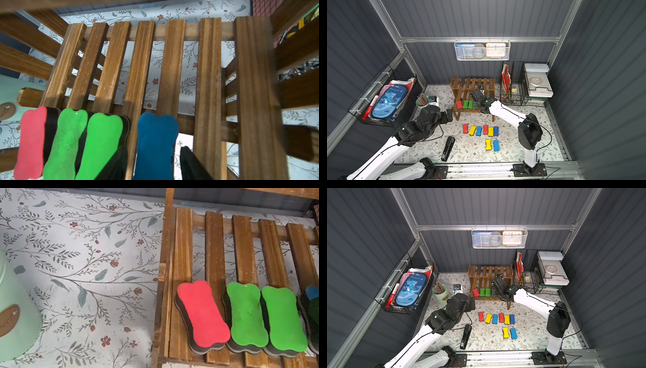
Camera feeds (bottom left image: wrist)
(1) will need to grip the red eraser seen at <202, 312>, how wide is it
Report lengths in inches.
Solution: 1.5
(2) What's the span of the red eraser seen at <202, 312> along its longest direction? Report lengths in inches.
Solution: 2.8
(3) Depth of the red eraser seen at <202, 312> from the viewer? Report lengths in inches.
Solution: 10.1
